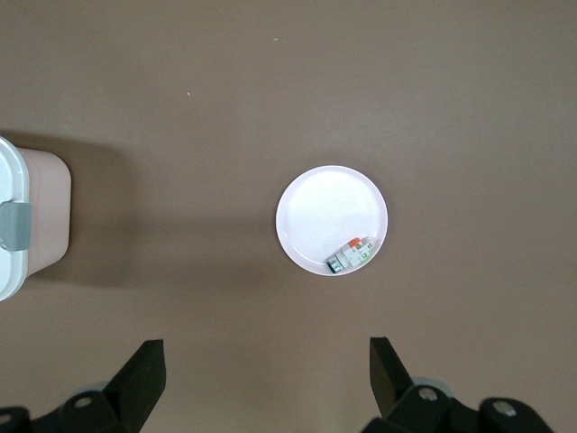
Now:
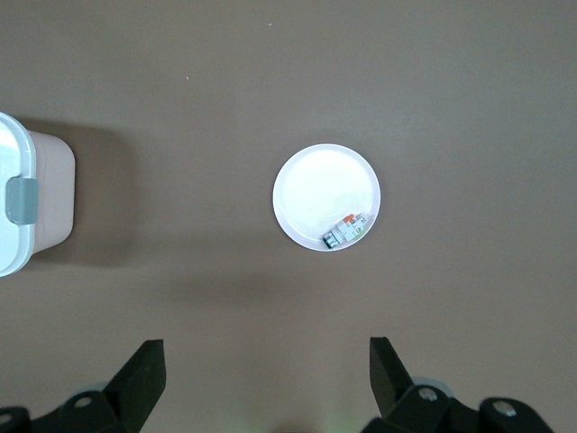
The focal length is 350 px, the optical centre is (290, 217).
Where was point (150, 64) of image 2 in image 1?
[149, 79]
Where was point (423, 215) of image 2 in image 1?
[431, 239]
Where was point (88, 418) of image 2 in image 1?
on the gripper
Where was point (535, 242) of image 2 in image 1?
[545, 268]
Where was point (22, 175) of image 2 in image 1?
[14, 199]
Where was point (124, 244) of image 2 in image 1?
[122, 263]
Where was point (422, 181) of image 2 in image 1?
[430, 204]
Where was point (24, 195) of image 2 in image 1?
[17, 220]
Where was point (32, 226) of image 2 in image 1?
[24, 252]
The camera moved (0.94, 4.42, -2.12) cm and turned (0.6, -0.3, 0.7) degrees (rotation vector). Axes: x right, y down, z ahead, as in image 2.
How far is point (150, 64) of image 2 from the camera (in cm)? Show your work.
Same point in image 1: (149, 79)
Lens distortion: small
Without the rotation = (149, 79) rotated by (-0.6, 0.3, -0.7) degrees = (150, 85)
Disparity in y = 85 − 64 = 21 px
Pixels from centre = 85 − 217 = -132 px
Depth = (focal length × move down − pixels from centre × move ahead) ÷ disparity = (350 × 4.42 − (-132) × (-2.12)) ÷ 21 = (1547 − 279.84) ÷ 21 = 1267.16 ÷ 21 = 60.3 cm
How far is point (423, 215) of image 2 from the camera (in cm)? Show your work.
Same point in image 1: (431, 239)
Lens distortion: small
Without the rotation = (431, 239) rotated by (-0.6, 0.3, -0.7) degrees = (434, 241)
Disparity in y = 241 − 215 = 26 px
Pixels from centre = 241 − 217 = 24 px
Depth = (focal length × move down − pixels from centre × move ahead) ÷ disparity = (350 × 4.42 − 24 × (-2.12)) ÷ 26 = (1547 − (-50.88)) ÷ 26 = 1597.88 ÷ 26 = 61.5 cm
